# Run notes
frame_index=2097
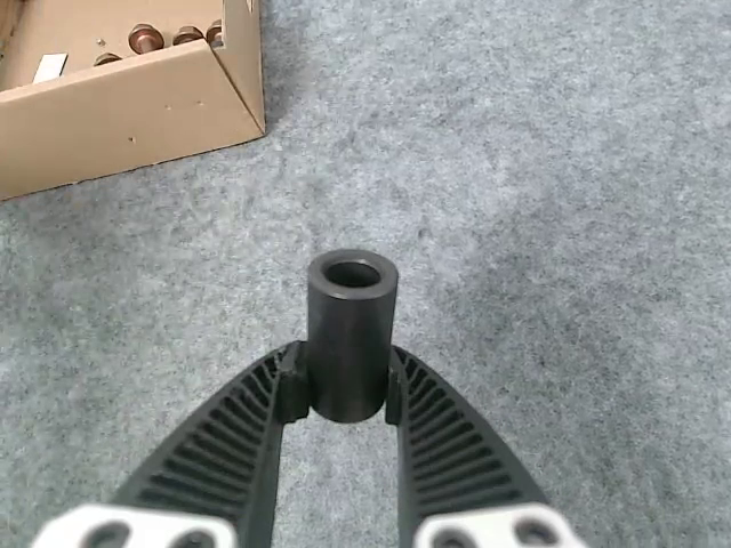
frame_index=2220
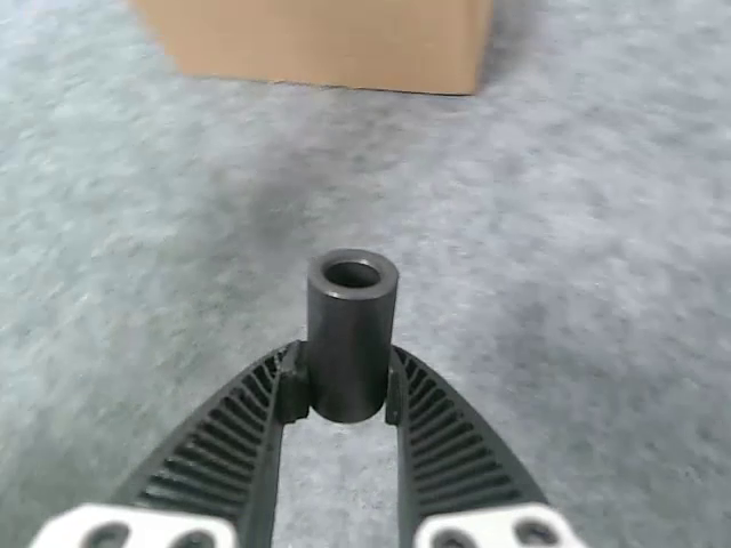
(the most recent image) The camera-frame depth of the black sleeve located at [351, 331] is 11.1 centimetres.
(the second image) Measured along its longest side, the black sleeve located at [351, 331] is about 4.2 centimetres.
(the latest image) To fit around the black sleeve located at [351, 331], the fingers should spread 1.9 centimetres.
